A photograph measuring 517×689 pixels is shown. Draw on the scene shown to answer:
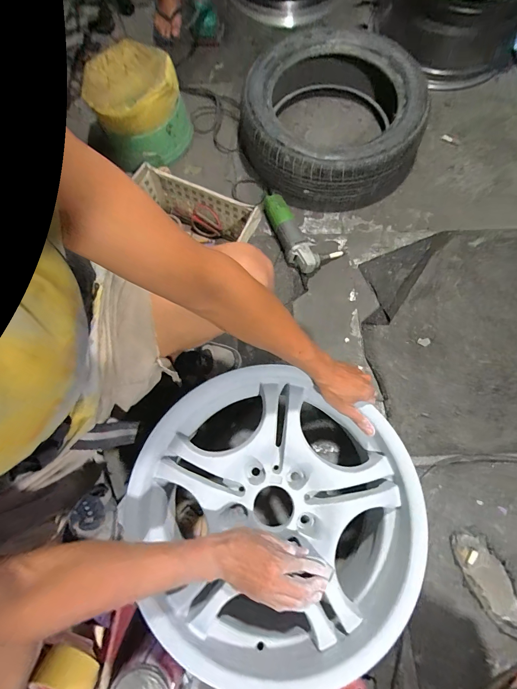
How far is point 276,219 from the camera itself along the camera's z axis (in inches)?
33.25

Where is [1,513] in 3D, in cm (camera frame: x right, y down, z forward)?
(-33.6, 22.1, 41.1)

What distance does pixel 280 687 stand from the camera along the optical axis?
1.397 ft

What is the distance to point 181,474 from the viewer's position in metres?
0.51

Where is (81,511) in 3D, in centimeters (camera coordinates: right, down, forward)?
(-36.8, 34.6, 65.3)

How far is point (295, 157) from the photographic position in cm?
78.4

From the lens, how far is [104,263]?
0.27 metres

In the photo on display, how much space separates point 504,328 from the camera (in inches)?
31.39

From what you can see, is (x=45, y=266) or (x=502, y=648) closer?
(x=45, y=266)

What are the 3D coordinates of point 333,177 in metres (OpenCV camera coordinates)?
(0.189, -0.421, 0.795)

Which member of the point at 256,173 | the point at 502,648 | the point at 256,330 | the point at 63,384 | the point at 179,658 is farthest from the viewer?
the point at 256,173

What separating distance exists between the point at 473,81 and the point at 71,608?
1.61 meters

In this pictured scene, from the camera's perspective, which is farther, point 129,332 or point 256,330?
point 129,332

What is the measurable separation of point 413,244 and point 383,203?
0.497 feet

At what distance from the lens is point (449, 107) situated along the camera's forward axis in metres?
1.01

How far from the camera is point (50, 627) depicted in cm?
31.8

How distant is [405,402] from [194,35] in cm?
135.5

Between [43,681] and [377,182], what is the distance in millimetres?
1194

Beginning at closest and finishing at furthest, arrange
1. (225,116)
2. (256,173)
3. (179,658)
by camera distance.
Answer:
(179,658) → (256,173) → (225,116)

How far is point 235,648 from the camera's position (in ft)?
1.54

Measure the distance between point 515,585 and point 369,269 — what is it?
751 millimetres

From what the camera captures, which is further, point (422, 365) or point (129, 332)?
point (422, 365)

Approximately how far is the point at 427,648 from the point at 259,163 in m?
1.18
